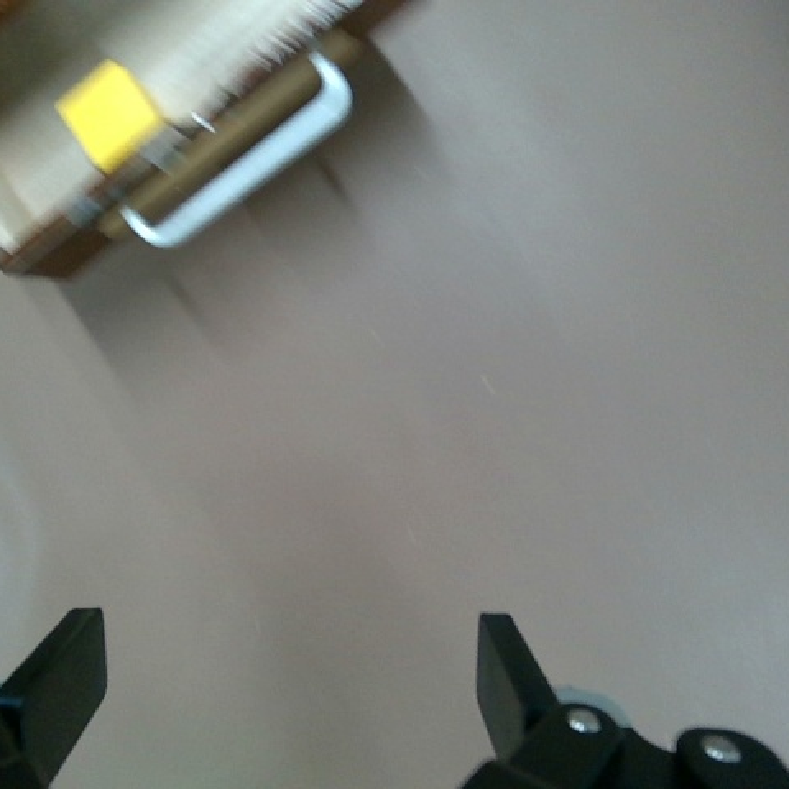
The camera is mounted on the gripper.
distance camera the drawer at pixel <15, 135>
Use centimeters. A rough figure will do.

46

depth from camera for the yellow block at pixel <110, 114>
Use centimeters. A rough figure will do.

40

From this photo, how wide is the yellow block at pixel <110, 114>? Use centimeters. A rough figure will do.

5

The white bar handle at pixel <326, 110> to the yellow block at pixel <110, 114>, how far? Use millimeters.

137

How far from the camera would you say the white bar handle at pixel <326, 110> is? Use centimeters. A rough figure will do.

40

